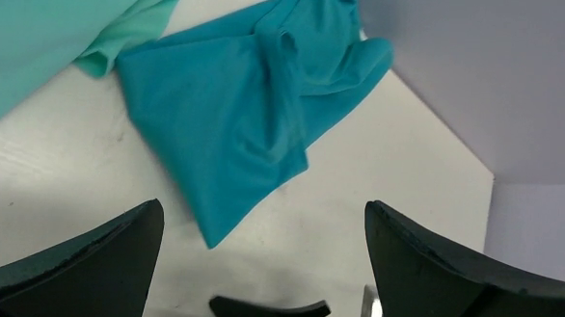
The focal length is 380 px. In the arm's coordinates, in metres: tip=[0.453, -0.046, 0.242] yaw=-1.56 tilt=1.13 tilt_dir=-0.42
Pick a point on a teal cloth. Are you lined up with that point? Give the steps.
Teal cloth: at (231, 96)
Going straight down, the gripper lands at: (97, 198)
Offset right in the image ~ 0.113 m
Offset up in the image ~ 0.102 m
Image right, in the arm's axes = (cos(yaw), sin(yaw)) = (cos(-1.56), sin(-1.56)) = (0.011, -1.000)
Image up, in the arm's axes = (-sin(yaw), cos(yaw)) = (1.000, 0.011)
Move = offset right * image right + offset up * image up = 0.113 * (0.011, -1.000) + 0.102 * (1.000, 0.011) = (0.103, -0.112) m
New position = tip + move = (0.453, -0.046) + (0.103, -0.112) = (0.556, -0.158) m
Length of the move = sqrt(0.103**2 + (-0.112)**2) = 0.152 m
Lined up (within 0.02 m)? 0.152 >= 0.02, so no
